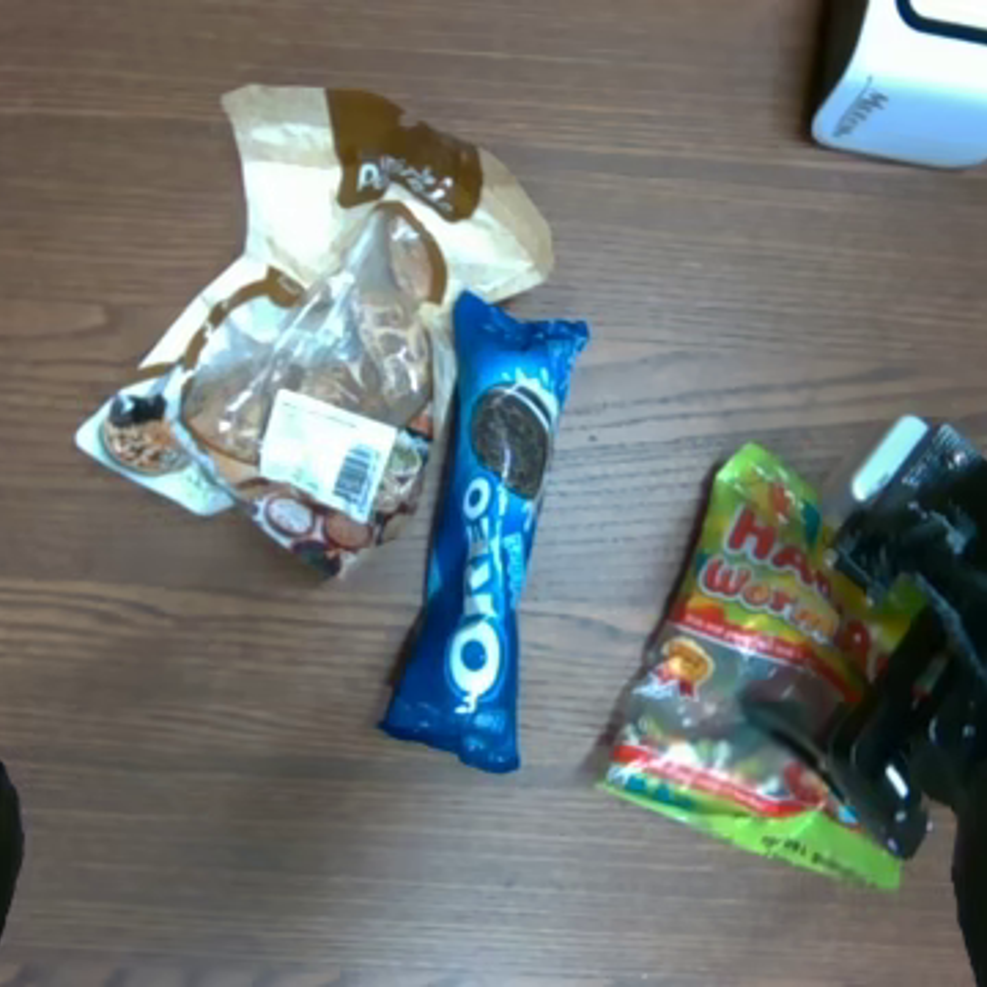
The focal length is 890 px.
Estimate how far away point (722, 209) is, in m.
0.421
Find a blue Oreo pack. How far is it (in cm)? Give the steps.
Location: (486, 535)
Endpoints: (449, 750), (523, 321)
Size in the image = √((523 − 449)² + (750 − 321)²) = 435 px
Actual size ≈ 18.1 cm
Depth = focal length × actual size / size in the image = 890 × 18.1 / 435 = 37.0 cm
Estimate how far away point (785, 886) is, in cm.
40.1
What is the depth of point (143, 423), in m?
0.369
